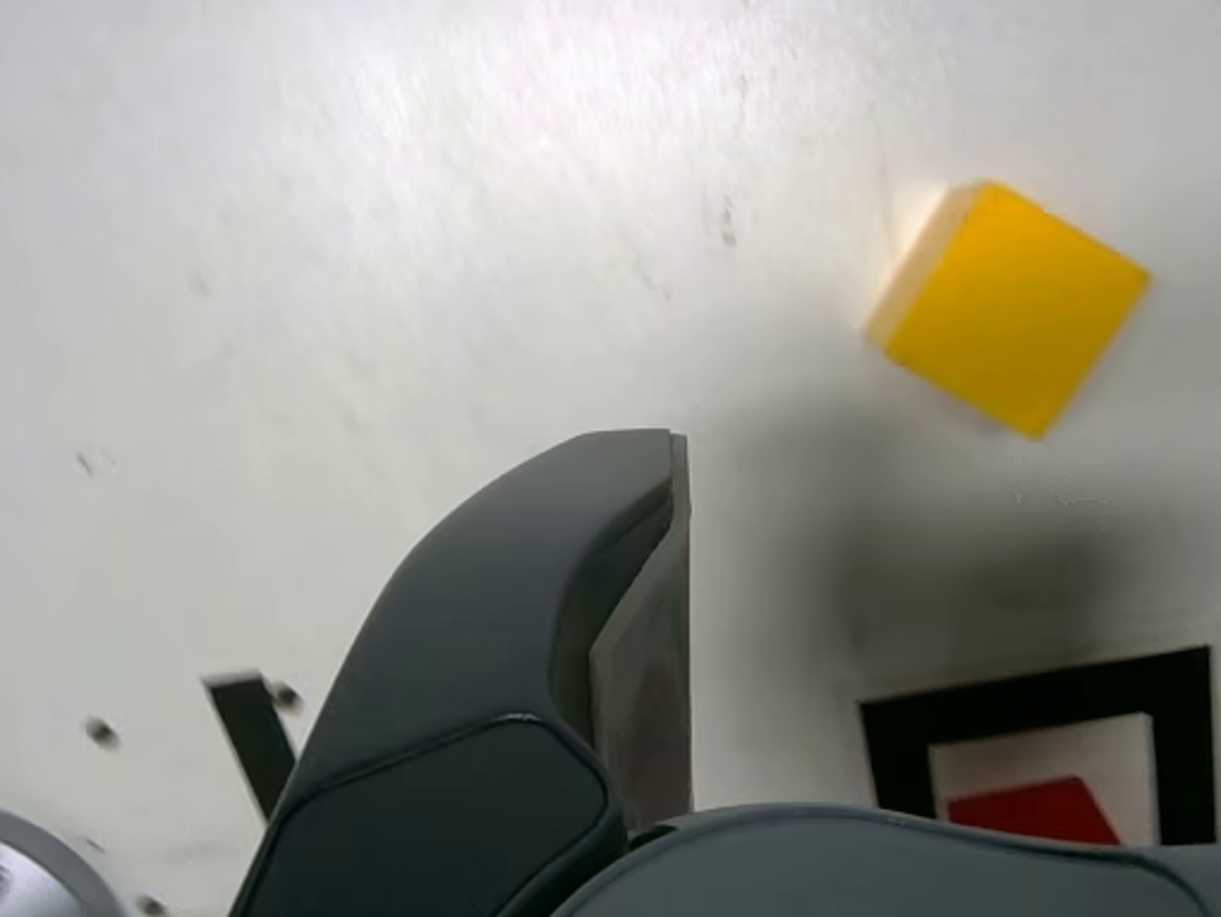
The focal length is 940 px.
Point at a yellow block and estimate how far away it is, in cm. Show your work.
Pixel: (1009, 300)
Endpoints: (913, 251), (1095, 360)
Apparent size = sqrt((1095 - 913)^2 + (360 - 251)^2) = 212 px
Real size ≈ 4.8 cm
Distance = focal length * real size / apparent size = 940 * 4.8 / 212 = 21.3 cm
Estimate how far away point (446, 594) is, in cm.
9.0
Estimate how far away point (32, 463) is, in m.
0.263
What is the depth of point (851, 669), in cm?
26.6
